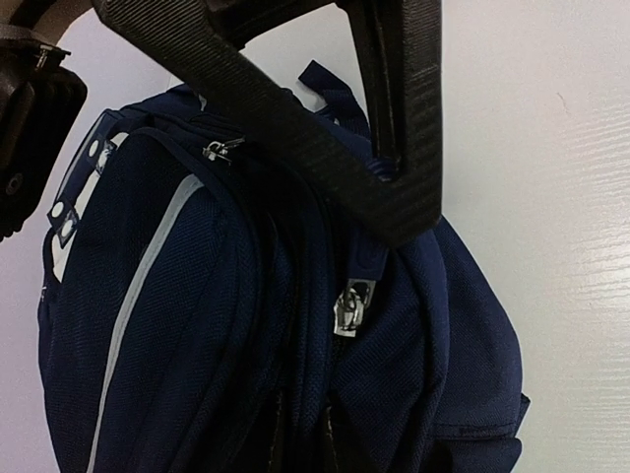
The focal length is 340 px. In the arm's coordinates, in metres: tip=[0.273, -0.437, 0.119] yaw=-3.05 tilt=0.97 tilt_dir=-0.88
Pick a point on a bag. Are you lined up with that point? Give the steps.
Bag: at (204, 347)
Spot straight below the gripper: (433, 362)
Gap right in the picture ≈ -0.023 m
Gap up in the picture ≈ 0.016 m
Picture right, in the arm's axes = (cos(yaw), sin(yaw)) = (cos(-3.05), sin(-3.05)) = (-0.996, -0.091)
Picture up, in the arm's axes = (-sin(yaw), cos(yaw)) = (0.091, -0.996)
Move = gap right × picture right + gap up × picture up = -0.023 × (-0.996, -0.091) + 0.016 × (0.091, -0.996) = (0.024, -0.014) m
Goal = tip + move = (0.273, -0.437) + (0.024, -0.014) = (0.297, -0.451) m
Length of the move = √(0.024² + (-0.014)²) = 0.028 m
Lined up (within 0.02 m)? 0.028 ≥ 0.02, so no
